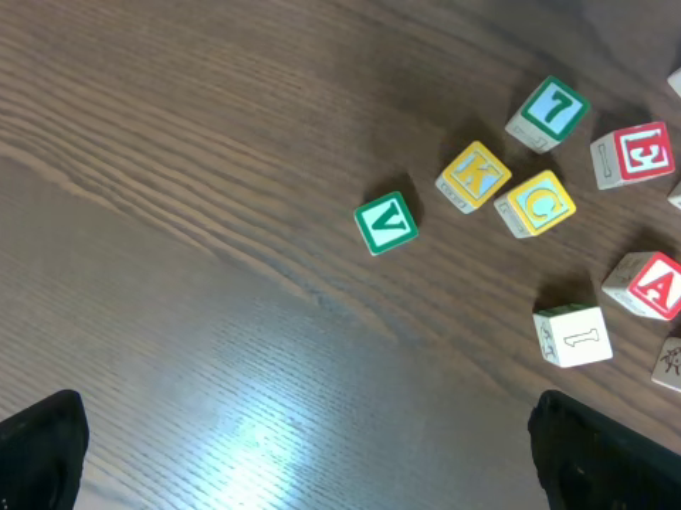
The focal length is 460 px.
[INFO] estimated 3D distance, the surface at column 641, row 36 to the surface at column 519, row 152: 10.6 cm.
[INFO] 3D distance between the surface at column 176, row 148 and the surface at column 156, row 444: 21.1 cm.
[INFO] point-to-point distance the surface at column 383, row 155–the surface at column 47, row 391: 29.6 cm.
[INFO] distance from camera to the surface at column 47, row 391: 32.0 cm.
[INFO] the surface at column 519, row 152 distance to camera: 31.1 cm.
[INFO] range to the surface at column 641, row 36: 31.0 cm.
